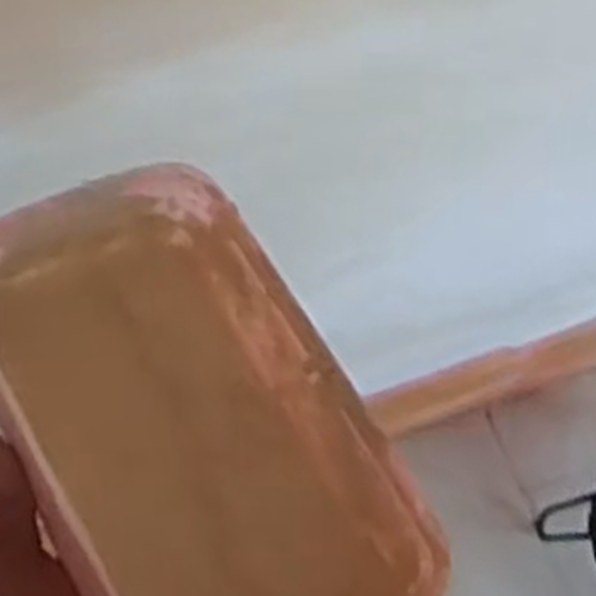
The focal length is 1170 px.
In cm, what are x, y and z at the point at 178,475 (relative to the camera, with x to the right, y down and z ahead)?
(-4.5, 6.6, 44.0)

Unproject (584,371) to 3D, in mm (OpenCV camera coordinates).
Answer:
(554, 140, 2367)

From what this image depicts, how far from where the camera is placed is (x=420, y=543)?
397 mm

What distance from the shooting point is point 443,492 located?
2.252 metres

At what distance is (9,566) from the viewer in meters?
0.420

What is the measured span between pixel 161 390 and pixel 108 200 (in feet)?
0.254

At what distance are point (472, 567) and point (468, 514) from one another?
10.1 cm

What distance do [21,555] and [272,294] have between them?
5.16 inches

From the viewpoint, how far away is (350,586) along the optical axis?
41.9 cm

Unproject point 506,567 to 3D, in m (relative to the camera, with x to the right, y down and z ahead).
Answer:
(0.380, 0.497, 2.258)

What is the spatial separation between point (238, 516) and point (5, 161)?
0.240 m

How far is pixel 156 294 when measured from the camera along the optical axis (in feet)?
1.518

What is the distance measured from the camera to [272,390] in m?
0.447

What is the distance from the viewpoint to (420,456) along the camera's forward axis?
87.83 inches

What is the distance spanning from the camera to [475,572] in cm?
228.4

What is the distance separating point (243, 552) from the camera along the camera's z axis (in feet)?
1.404
